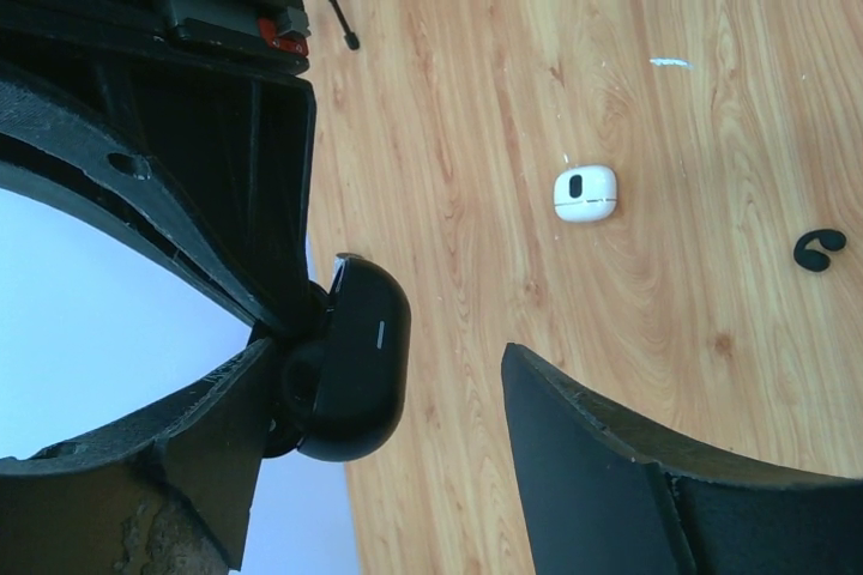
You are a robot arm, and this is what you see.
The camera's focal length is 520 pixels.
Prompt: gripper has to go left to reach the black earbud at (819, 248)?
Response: Nope

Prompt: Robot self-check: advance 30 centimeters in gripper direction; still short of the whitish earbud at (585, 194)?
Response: Nope

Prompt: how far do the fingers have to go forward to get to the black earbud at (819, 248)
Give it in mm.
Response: 141 millimeters

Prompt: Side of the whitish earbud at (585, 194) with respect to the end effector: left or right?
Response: Right

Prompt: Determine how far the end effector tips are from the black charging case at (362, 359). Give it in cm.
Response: 1.2 centimeters

